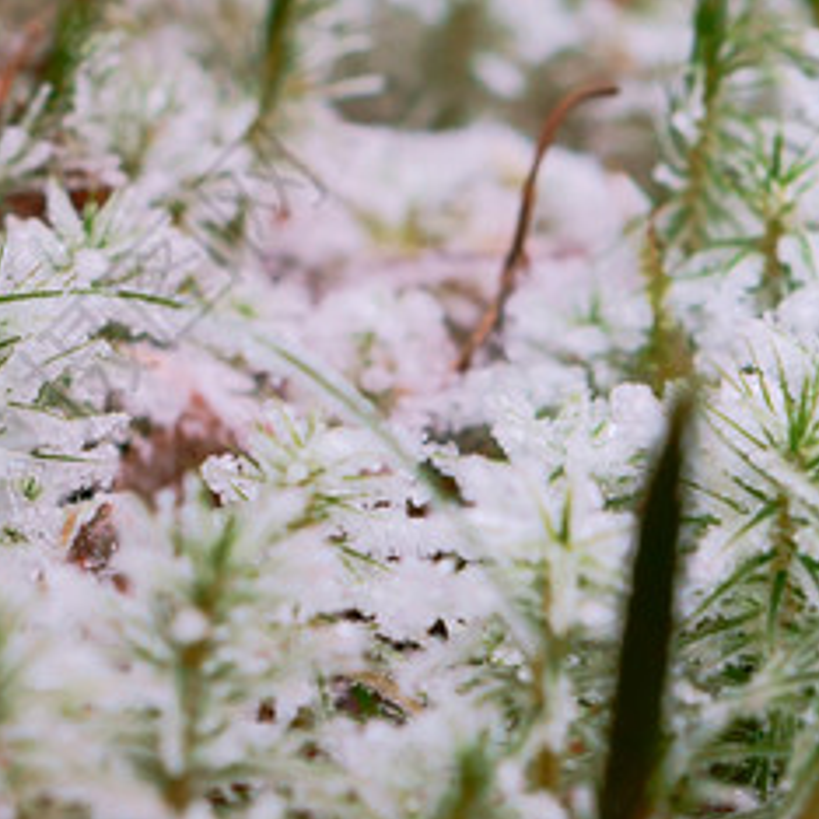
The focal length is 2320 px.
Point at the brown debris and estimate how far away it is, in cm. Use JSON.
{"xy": [526, 218], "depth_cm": 28.2}
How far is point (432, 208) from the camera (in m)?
0.320
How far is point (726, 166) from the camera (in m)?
0.283
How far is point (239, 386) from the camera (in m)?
0.271
